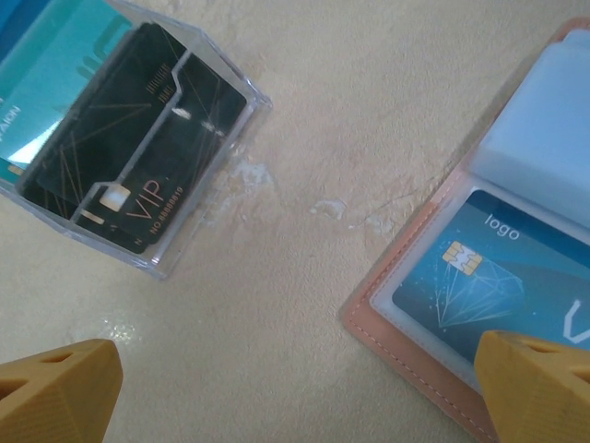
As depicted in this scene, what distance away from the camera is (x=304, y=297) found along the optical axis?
147mm

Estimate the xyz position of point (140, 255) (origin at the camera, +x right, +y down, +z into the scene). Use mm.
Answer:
(-69, 16, 164)

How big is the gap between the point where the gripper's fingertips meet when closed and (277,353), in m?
0.053

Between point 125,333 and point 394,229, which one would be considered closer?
point 394,229

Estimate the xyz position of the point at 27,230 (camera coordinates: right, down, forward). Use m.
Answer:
(-0.159, 0.007, 0.214)

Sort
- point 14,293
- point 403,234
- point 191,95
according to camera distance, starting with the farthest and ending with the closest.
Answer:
point 14,293
point 191,95
point 403,234

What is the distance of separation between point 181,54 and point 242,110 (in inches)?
1.51

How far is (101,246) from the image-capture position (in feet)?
0.499

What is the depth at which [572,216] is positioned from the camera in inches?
4.64

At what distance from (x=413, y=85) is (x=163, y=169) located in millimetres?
121

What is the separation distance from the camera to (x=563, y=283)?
11.3 centimetres

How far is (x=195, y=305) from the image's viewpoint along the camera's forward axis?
162 millimetres

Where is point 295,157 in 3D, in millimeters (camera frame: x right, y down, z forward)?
(2, -30, 172)

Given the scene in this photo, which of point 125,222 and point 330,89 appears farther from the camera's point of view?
point 330,89

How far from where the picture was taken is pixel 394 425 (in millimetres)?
122

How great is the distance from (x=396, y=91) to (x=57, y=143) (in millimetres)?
148

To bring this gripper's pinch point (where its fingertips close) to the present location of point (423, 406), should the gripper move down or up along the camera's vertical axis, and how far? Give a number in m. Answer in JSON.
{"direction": "down", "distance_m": 0.029}

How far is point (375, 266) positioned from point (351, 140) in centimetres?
6.0

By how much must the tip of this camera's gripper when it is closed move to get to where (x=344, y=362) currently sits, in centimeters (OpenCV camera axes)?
(1.9, 1.9, 4.0)

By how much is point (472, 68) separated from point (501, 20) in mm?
28

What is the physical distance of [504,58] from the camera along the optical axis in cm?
15.6

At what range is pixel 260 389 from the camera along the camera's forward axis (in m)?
0.140

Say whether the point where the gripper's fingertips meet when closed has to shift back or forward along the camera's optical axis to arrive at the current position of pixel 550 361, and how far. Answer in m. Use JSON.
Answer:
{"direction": "back", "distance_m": 0.021}

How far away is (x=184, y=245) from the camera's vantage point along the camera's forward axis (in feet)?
0.567

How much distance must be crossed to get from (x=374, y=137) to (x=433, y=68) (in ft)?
0.141

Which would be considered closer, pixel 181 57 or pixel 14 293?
pixel 181 57

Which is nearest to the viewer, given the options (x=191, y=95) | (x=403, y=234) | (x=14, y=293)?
(x=403, y=234)
